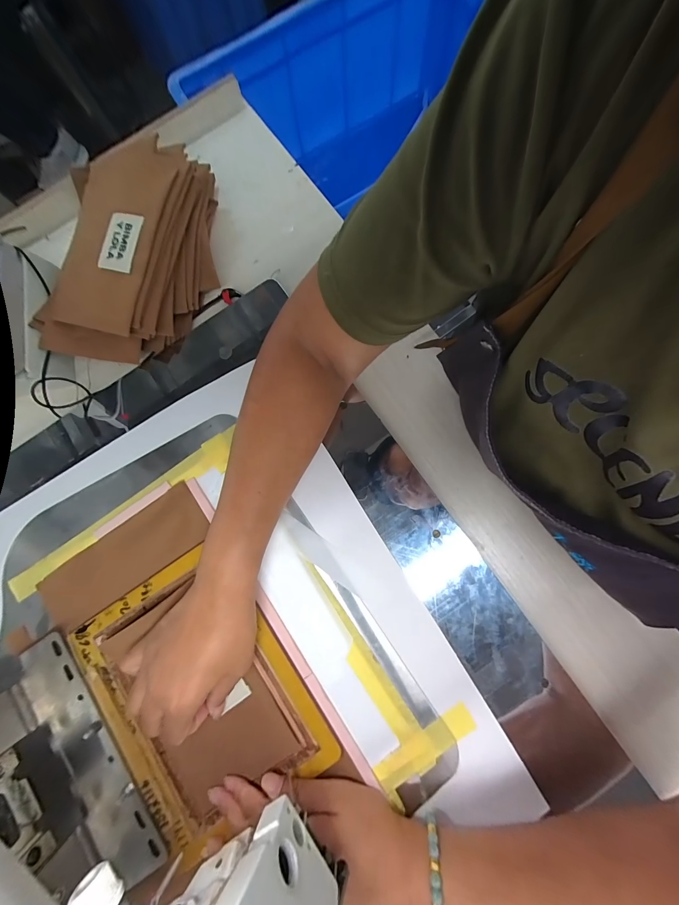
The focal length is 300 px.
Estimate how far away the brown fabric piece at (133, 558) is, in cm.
30.8
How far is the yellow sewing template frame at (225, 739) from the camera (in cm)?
28.6
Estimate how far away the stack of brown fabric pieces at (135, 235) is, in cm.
34.0
